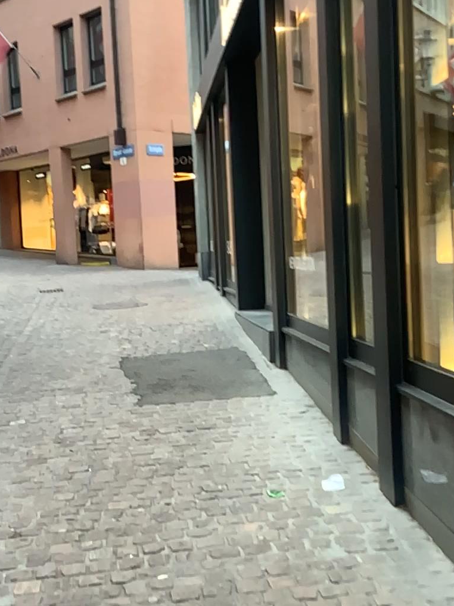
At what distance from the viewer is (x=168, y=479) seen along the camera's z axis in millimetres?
4381

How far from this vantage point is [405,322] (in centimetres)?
378

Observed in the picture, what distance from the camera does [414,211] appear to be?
3.77m

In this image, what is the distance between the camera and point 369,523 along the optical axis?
367cm

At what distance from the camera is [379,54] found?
12.4ft

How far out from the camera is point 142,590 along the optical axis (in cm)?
315

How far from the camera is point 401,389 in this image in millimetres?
3717

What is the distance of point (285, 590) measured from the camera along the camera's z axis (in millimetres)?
3066
